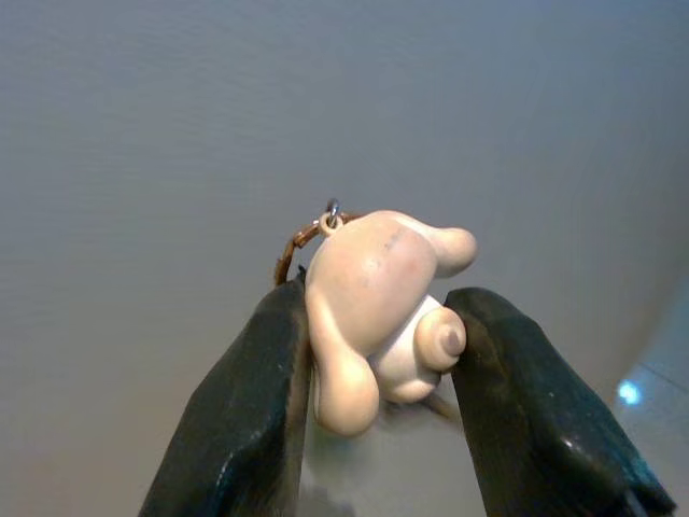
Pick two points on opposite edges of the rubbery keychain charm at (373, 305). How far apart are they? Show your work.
Actual span: about 4.5 cm
Edges: (359, 432), (385, 210)
Apparent span = sqrt((385 - 359)^2 + (432 - 210)^2) = 224 px
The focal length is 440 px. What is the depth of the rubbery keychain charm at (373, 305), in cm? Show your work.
Depth = focal length * actual span / apparent span = 440 * 4.5 / 224 = 8.8 cm
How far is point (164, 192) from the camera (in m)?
0.185
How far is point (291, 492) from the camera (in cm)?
6.8
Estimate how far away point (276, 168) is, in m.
0.205
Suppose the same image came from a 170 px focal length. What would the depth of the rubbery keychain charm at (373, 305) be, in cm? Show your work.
Depth = focal length * actual span / apparent span = 170 * 4.5 / 224 = 3.4 cm
